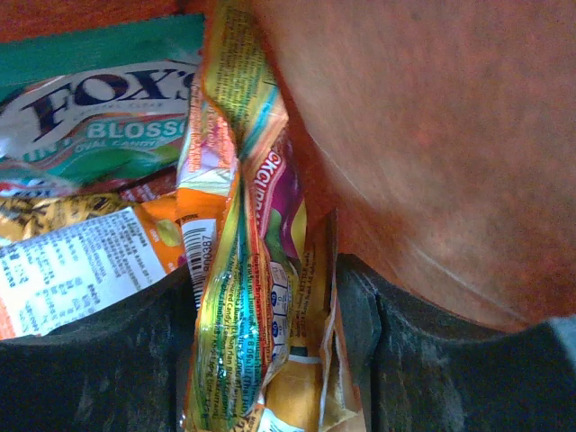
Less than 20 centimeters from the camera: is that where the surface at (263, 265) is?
yes
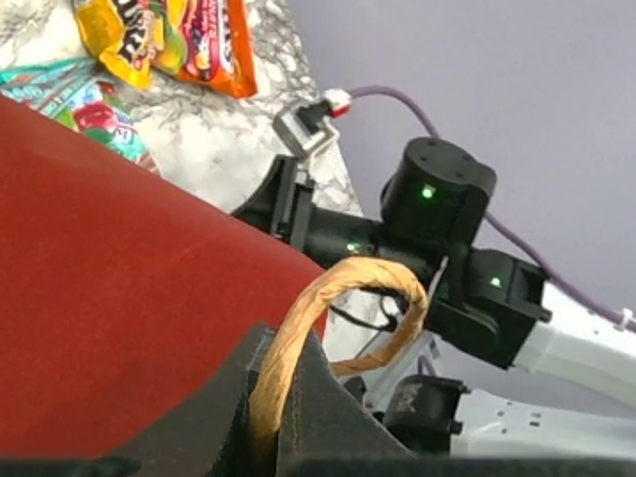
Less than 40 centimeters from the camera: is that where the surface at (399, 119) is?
no
